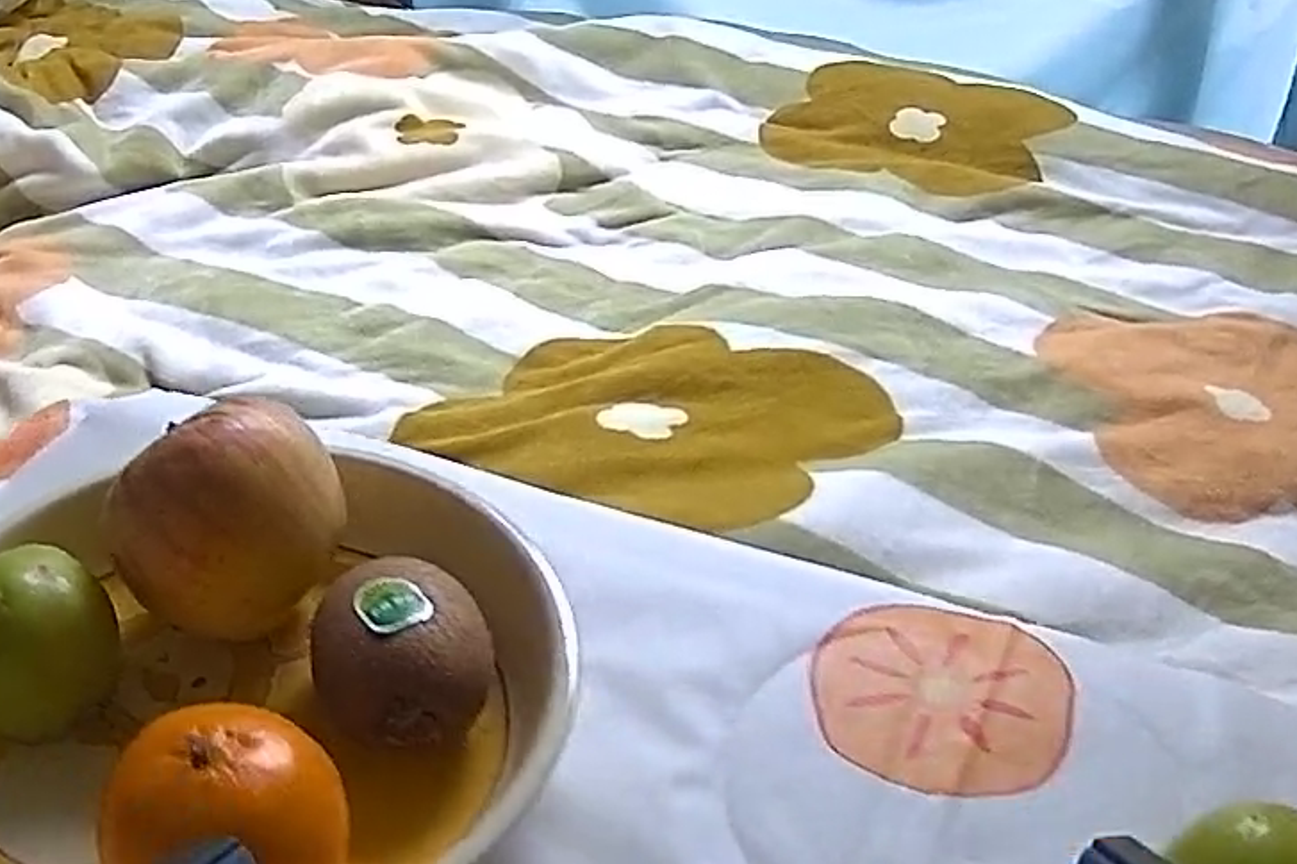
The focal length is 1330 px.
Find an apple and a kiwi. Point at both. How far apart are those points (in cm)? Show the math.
Apple: at (229, 513), depth ~ 34.0 cm
Kiwi: at (402, 656), depth ~ 33.3 cm
Gap across the image ~ 6.1 cm
Depth gap = 34.0 - 33.3 = 0.7 cm
Distance = sqrt(gap across the image**2 + depth gap**2) = sqrt(6.1**2 + 0.7**2) = 6.1 cm
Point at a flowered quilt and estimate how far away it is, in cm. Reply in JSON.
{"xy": [817, 245], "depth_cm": 100.0}
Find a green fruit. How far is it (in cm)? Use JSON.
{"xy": [27, 638], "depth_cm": 32.6}
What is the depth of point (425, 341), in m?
0.89
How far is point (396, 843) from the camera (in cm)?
32.6
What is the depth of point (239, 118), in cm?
112.2
